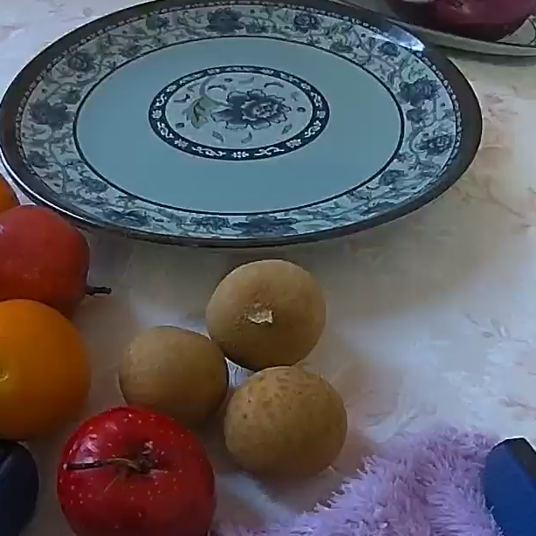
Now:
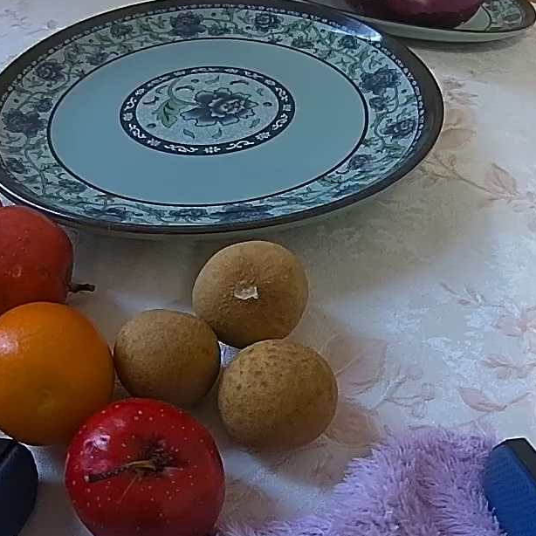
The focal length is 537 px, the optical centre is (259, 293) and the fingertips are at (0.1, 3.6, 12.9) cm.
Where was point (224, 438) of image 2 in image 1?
[227, 463]
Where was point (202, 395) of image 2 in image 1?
[207, 418]
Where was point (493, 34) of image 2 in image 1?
out of view
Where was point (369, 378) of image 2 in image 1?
[382, 410]
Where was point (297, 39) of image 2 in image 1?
[336, 42]
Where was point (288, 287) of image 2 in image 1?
[304, 313]
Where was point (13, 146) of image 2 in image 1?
[37, 139]
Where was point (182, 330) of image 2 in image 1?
[189, 352]
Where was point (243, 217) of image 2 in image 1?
[265, 231]
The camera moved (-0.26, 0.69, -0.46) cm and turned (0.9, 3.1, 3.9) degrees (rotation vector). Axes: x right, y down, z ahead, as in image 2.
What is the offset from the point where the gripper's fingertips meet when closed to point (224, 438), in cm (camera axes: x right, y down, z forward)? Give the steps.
In image 1: (227, 463)
Lens distortion: small
Corrected for the turn = (227, 463) rotated by (-0.9, -3.1, -3.9) degrees = (210, 476)
Disparity in y = 476 - 438 = 38 px
Pixels from centre = 476 - 293 = 183 px
Depth = (focal length · move down - pixels from centre · move ahead) / disparity = (537 · 0.69 - 183 · (-0.46)) / 38 = (370.53 - (-84.18)) / 38 = 454.71 / 38 = 12.0 cm
Right of the camera = (x - centre x) · depth / focal length = (224 - 259) · 12.0 / 537 = -0.8 cm
Down from the camera = (y - centre y) · depth / focal length = (438 - 293) · 12.0 / 537 = 3.2 cm
Offset = (right, down, depth) - fingertips = (-0.8, 3.2, 12.0) - (0.1, 3.6, 12.9) = (-0.9, -0.4, -0.9) cm
Between the fingers? yes
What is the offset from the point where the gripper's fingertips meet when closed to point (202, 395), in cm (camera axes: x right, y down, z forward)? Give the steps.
In image 1: (207, 418)
Lens distortion: small
Corrected for the turn = (207, 418) rotated by (-0.9, -3.1, -3.9) degrees = (186, 432)
Disparity in y = 432 - 395 = 37 px
Pixels from centre = 432 - 293 = 139 px
Depth = (focal length · move down - pixels from centre · move ahead) / disparity = (537 · 0.69 - 139 · (-0.46)) / 37 = (370.53 - (-63.94)) / 37 = 434.47 / 37 = 11.7 cm
Right of the camera = (x - centre x) · depth / focal length = (202 - 259) · 11.7 / 537 = -1.2 cm
Down from the camera = (y - centre y) · depth / focal length = (395 - 293) · 11.7 / 537 = 2.2 cm
Offset = (right, down, depth) - fingertips = (-1.2, 2.2, 11.7) - (0.1, 3.6, 12.9) = (-1.3, -1.4, -1.2) cm
Between the fingers? maybe
